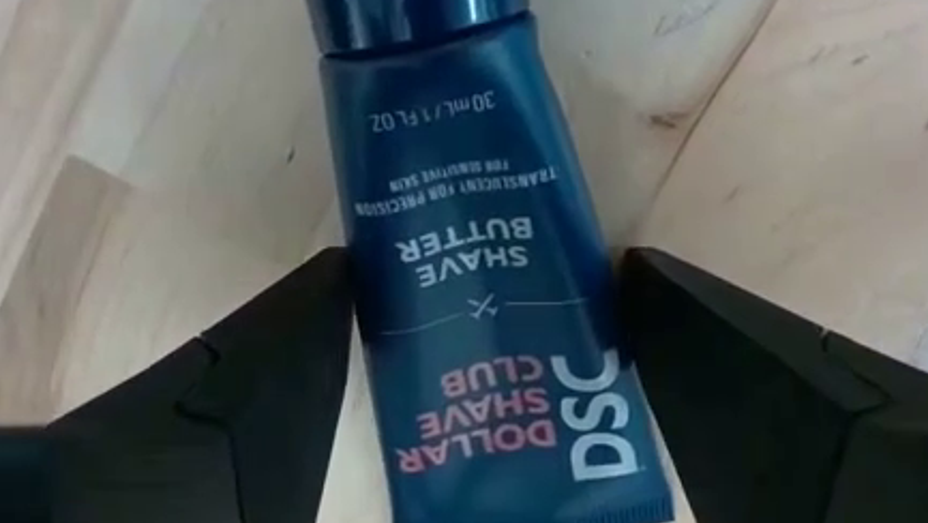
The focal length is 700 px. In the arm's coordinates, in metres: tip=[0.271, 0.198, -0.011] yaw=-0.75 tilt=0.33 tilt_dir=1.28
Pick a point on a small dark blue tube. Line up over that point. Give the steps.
Small dark blue tube: at (524, 470)
Spot straight below the gripper: (506, 285)
Gap right in the picture ≈ 0.004 m
Gap up in the picture ≈ -0.019 m
Picture right, in the arm's axes = (cos(yaw), sin(yaw)) = (cos(-0.75), sin(-0.75)) = (0.732, -0.682)
Picture up, in the arm's axes = (-sin(yaw), cos(yaw)) = (0.682, 0.732)
Move = gap right × picture right + gap up × picture up = 0.004 × (0.732, -0.682) + (-0.019) × (0.682, 0.732) = (-0.010, -0.017) m
Target = tip + move = (0.271, 0.198) + (-0.010, -0.017) = (0.261, 0.181) m
Distance to move = √((-0.010)² + (-0.017)²) = 0.01972 m
Lined up to begin with (within 0.02 m)? 0.01972 < 0.02, so yes
